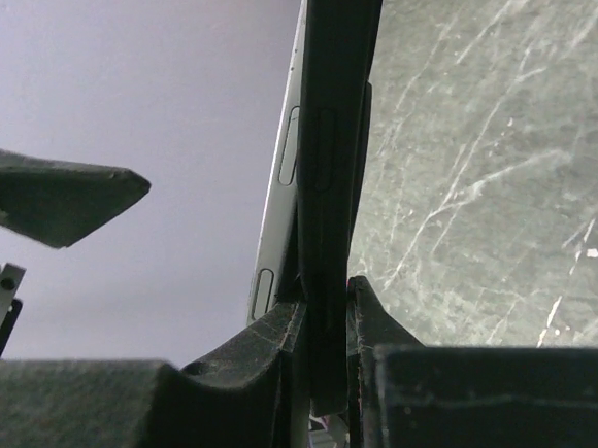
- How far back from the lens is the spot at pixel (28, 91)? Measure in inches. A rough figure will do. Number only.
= 24
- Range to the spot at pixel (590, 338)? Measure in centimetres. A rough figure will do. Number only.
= 27
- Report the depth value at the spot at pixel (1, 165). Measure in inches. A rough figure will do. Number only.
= 7
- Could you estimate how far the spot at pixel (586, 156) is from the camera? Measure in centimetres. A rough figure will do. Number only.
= 28
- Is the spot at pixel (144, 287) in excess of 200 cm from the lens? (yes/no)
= No.
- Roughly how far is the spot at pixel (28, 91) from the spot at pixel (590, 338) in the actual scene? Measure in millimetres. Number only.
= 676
